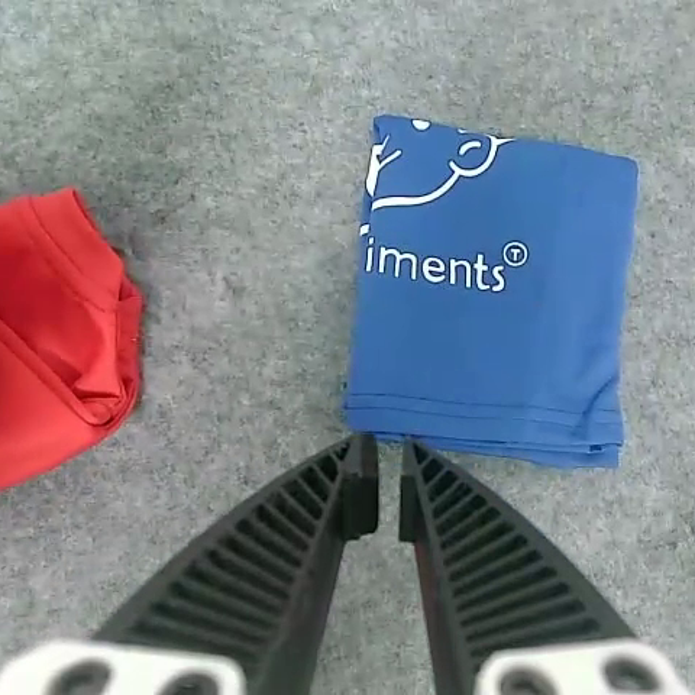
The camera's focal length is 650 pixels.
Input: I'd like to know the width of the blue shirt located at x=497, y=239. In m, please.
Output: 0.138 metres
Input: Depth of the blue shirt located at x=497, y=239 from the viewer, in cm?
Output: 33.2 centimetres
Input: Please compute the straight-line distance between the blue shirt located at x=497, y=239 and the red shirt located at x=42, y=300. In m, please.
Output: 0.211 metres
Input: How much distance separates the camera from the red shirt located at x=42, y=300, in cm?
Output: 28.4 centimetres
